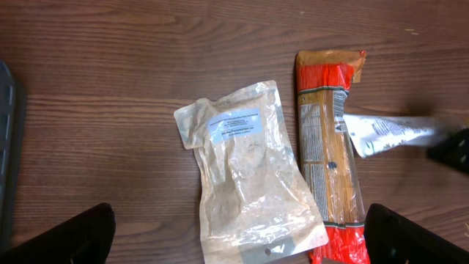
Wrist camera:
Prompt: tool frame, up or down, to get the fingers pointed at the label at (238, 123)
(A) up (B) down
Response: B

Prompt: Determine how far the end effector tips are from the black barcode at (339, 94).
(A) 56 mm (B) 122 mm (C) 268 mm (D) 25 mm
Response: C

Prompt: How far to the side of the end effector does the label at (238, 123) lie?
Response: right 4 mm

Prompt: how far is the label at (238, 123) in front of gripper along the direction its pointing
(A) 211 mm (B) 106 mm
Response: A

